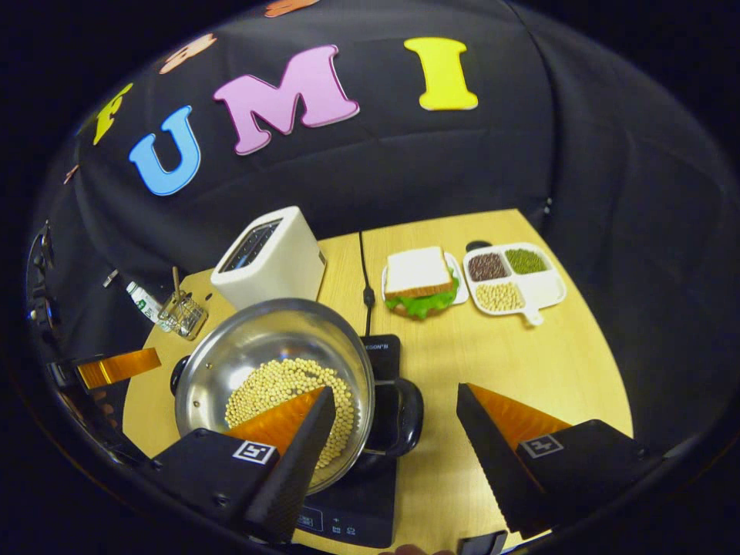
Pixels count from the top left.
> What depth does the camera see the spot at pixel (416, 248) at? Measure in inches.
~19.3 in
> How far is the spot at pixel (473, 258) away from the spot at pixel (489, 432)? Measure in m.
~0.358 m
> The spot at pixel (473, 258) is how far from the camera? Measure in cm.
~39.4 cm
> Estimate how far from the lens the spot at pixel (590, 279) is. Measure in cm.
~61.0 cm
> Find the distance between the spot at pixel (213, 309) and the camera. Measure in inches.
~22.5 in
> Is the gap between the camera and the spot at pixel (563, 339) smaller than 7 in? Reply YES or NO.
NO
